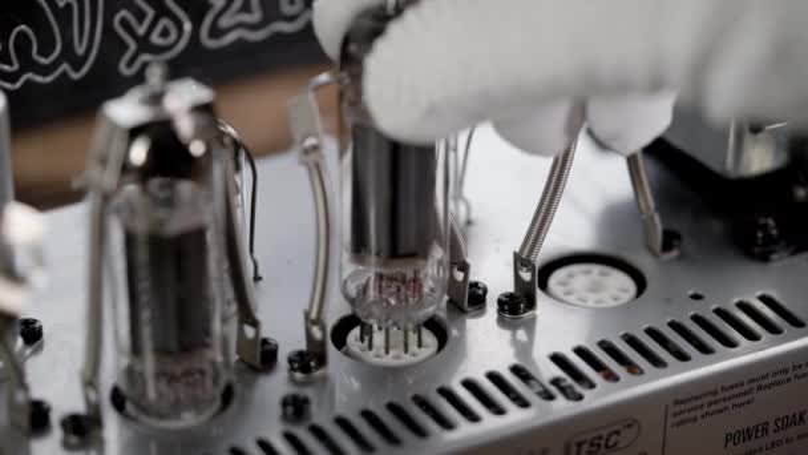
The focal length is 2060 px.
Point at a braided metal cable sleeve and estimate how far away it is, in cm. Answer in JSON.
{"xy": [548, 204], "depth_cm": 46.5}
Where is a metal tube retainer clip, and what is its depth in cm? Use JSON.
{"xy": [324, 224], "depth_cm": 42.8}
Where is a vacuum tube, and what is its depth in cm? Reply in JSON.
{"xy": [168, 254], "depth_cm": 41.0}
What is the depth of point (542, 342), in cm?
46.0
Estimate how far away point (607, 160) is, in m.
0.538
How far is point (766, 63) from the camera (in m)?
0.356
